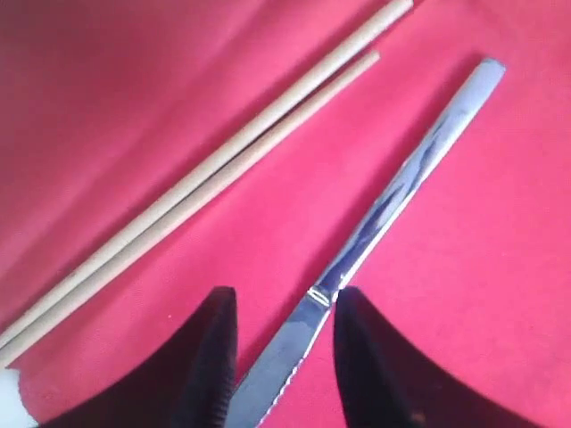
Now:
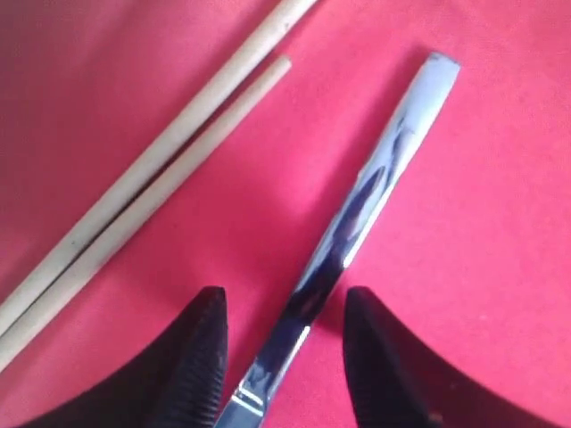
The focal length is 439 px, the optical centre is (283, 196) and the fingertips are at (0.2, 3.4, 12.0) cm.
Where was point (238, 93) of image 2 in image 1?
[335, 76]
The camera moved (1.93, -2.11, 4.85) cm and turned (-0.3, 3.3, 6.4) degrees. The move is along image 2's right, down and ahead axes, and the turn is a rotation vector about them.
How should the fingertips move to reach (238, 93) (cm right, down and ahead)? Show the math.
Same point in image 1: (335, 76)
Lens distortion: small
With the camera's turn undone = (335, 76) rotated by (0.3, -3.3, -6.4) degrees = (296, 70)
Parallax in x = 296 - 238 = 58 px
Pixels from centre = 296 - 283 = 13 px
Depth = (focal length · move right - pixels from centre · move ahead) / parallax = (439 · 1.93 - 13 · 4.85) / 58 = (847.27 - 63.05) / 58 = 784.22 / 58 = 13.5 cm
Right of the camera = (x - centre x) · depth / focal length = (238 - 283) · 13.5 / 439 = -1.4 cm
Down from the camera = (y - centre y) · depth / focal length = (93 - 196) · 13.5 / 439 = -3.2 cm
From the fingertips = (right, down, depth) - fingertips = (-1.4, -3.2, 13.5) - (0.2, 3.4, 12.0) = (-1.6, -6.6, 1.5) cm
Between the fingers? no
